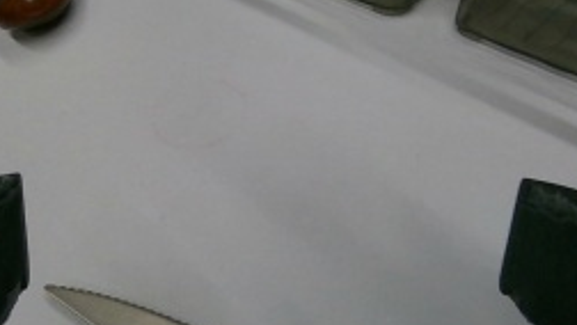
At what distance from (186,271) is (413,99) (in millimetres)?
109

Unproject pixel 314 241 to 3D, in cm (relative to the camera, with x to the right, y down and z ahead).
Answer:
(0.8, 2.5, 16.2)

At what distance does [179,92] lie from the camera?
20.8cm

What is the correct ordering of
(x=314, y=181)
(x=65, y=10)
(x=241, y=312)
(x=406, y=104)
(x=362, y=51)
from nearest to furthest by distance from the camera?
(x=241, y=312) < (x=314, y=181) < (x=406, y=104) < (x=362, y=51) < (x=65, y=10)

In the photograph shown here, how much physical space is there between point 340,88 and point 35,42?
0.15m

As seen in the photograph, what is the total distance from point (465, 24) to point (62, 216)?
0.18 m

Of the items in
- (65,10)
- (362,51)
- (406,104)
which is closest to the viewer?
(406,104)

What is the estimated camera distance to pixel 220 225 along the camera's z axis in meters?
0.17

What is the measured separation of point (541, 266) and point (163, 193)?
0.406ft

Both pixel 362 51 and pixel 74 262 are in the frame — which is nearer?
pixel 74 262

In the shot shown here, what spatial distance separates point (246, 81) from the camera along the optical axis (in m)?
0.21

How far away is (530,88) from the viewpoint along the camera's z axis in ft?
0.67

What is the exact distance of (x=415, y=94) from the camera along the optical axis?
202mm

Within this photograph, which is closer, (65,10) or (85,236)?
(85,236)

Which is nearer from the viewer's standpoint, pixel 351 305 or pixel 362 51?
pixel 351 305

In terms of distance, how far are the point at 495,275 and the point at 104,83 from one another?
168 millimetres

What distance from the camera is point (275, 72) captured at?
21.4 centimetres

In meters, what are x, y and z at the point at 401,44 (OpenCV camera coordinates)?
(0.047, -0.051, 0.222)

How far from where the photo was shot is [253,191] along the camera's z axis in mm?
175

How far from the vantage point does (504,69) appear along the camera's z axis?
0.689ft

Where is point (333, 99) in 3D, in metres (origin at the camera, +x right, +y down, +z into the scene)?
(0.017, -0.025, 0.202)

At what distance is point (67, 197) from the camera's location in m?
0.17

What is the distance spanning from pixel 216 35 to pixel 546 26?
133mm
